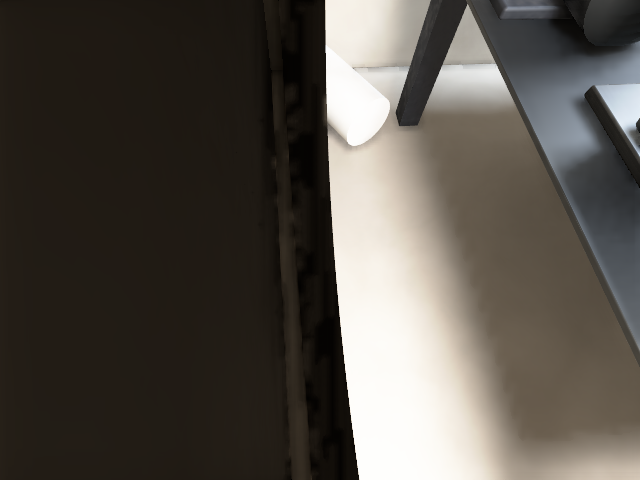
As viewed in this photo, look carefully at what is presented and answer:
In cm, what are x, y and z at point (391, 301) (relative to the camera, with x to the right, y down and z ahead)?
(28.7, 24.6, 132.7)

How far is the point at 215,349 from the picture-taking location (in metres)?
0.259

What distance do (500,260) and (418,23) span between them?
1263 mm

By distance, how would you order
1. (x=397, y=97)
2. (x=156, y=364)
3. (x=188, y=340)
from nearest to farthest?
(x=156, y=364) → (x=188, y=340) → (x=397, y=97)

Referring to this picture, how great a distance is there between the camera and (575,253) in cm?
145.1

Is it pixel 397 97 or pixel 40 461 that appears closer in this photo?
pixel 40 461

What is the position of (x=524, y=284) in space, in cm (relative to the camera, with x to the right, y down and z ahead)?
(85.2, 18.5, 138.0)

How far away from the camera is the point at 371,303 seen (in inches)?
51.98

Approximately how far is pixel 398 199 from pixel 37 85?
1517 millimetres

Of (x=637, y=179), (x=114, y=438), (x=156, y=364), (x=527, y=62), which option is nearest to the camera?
(x=114, y=438)

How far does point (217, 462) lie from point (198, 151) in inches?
9.07

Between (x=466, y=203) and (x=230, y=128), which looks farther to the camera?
(x=466, y=203)

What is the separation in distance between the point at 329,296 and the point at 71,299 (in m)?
0.106

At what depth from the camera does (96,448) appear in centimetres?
10.6

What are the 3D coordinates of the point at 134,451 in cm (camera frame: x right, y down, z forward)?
(-7.2, 8.2, 12.9)

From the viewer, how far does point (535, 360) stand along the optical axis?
125.1 cm

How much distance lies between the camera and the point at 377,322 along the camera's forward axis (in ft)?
4.229

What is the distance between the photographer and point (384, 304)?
1321 millimetres

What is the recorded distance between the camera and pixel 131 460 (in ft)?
0.413

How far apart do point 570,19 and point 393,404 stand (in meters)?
1.281

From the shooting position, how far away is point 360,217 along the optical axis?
1.487 metres

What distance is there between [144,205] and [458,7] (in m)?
1.464
